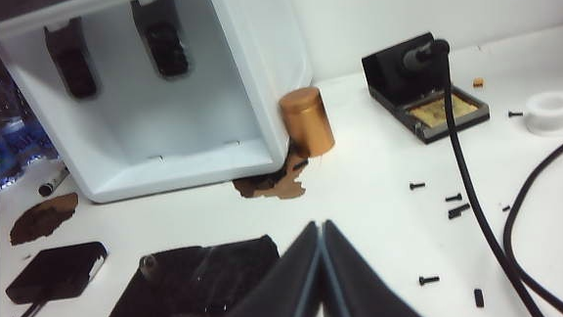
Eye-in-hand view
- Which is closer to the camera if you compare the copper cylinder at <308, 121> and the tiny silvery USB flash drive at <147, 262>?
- the tiny silvery USB flash drive
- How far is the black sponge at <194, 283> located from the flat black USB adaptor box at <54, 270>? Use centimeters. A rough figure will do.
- 17cm
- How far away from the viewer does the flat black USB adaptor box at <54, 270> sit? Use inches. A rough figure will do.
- 16in
